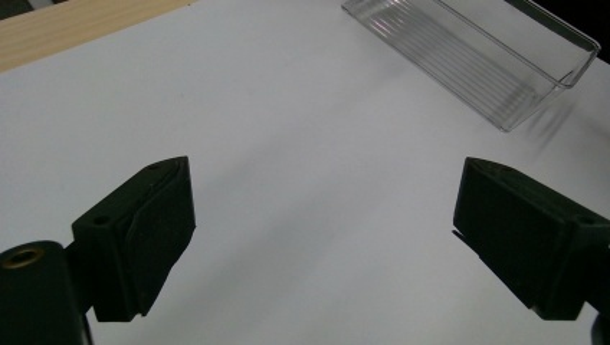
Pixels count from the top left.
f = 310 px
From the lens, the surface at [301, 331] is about 0.217 m away.
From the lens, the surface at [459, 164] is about 0.309 m away.
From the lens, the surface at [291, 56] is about 0.342 m away.
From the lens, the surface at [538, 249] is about 0.069 m away.
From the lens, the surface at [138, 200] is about 0.070 m away.
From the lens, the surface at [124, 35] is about 0.319 m away.
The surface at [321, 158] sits 0.286 m from the camera.
